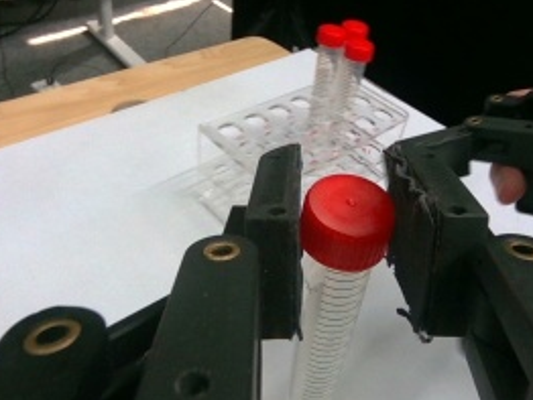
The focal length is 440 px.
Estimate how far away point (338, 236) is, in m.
0.09
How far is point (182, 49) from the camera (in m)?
1.83
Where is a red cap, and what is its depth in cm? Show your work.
Location: (348, 210)
Edge pixels: (347, 175), (347, 271)
Size in the image = 271 - 175 = 96 px
Physical size ≈ 2.1 cm
Depth = focal length · physical size / size in the image = 440 · 2.1 / 96 = 9.6 cm
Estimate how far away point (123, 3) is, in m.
2.05
